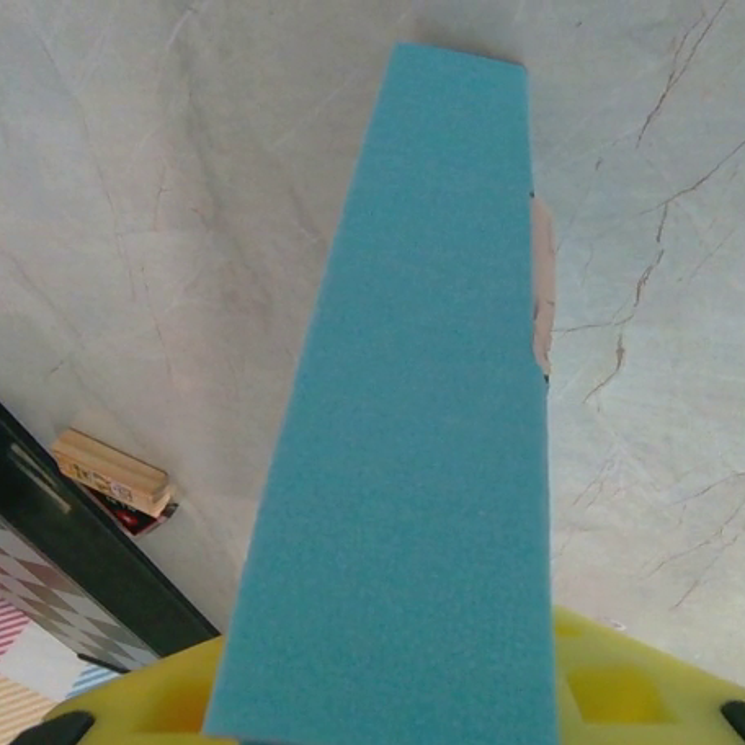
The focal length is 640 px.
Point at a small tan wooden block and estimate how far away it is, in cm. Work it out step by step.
Location: (113, 471)
Opposite edges: (53, 443), (171, 502)
Span in pixels = √((171 − 53)² + (502 − 443)²) = 132 px
Actual span ≈ 6.8 cm
Depth = focal length × actual span / span in pixels = 640 × 6.8 / 132 = 33.0 cm
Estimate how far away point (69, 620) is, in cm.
50.7
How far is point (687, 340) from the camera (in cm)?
16.4
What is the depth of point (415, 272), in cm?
8.6
